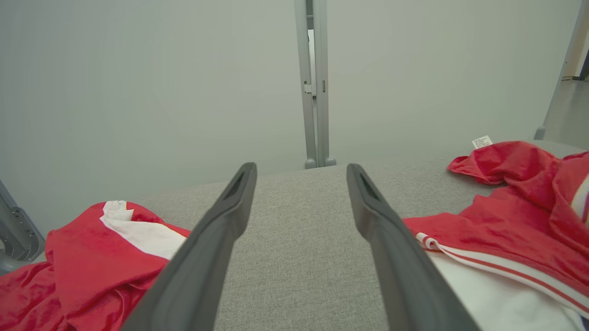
Out of the point at [132, 265] and the point at [452, 172], closest to the camera is the point at [132, 265].
Along the camera's viewing axis, the point at [275, 202] is 14.1 inches out.
The distance from the camera to the point at [361, 194] comes out to 3.5 inches.
Seen from the camera, the point at [174, 83] lies at a depth of 24.9 inches.
When the point at [371, 137] and the point at [355, 183] are compared by distance to the camera, the closer is the point at [355, 183].
